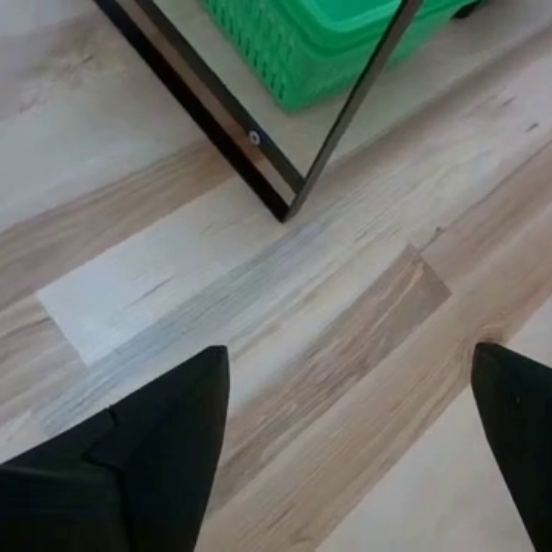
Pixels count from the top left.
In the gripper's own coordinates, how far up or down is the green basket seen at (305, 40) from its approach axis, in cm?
Up: 7.8 centimetres.
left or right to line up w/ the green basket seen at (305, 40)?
Left.
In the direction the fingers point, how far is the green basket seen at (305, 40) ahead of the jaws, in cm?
12.1 centimetres.
